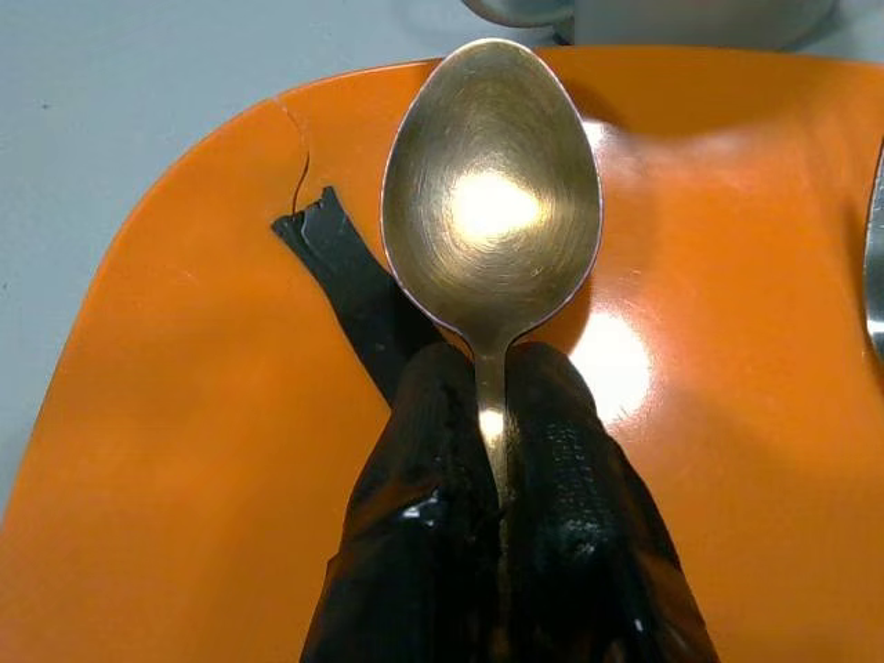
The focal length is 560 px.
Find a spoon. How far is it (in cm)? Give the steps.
Position in the image: (492, 196)
Endpoints: (382, 229), (572, 296)
Span in the image = √((572 - 382)² + (296 - 229)²) = 201 px
True span ≈ 3.9 cm
Depth = focal length × true span / span in the image = 560 × 3.9 / 201 = 10.9 cm
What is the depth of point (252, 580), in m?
0.100
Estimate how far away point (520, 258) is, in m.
0.107
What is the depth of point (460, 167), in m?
0.111
